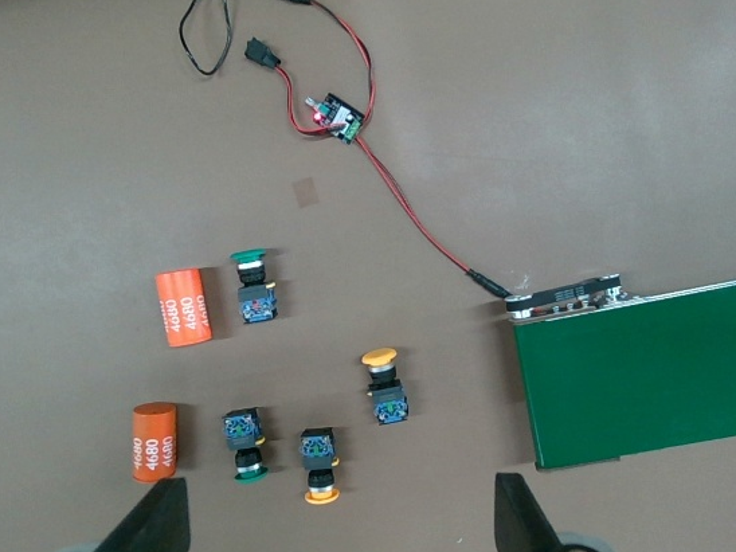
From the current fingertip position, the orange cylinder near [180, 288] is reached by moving 20 centimeters to the left, 3 centimeters up and 40 centimeters forward.
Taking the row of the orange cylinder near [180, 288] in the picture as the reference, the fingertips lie below it.
